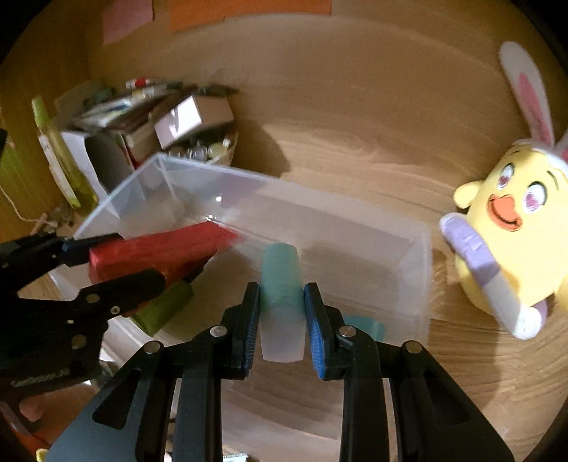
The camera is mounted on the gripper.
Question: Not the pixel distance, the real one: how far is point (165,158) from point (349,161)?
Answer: ~20.9 cm

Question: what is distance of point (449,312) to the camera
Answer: ~15.9 cm

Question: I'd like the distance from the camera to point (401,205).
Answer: ~25.8 cm

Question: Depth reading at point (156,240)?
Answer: ~14.5 cm

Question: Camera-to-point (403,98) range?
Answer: ~16.6 cm

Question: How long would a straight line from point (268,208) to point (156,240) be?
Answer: ~9.4 cm

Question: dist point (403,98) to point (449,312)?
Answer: ~22.0 cm

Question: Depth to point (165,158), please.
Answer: ~18.9 cm

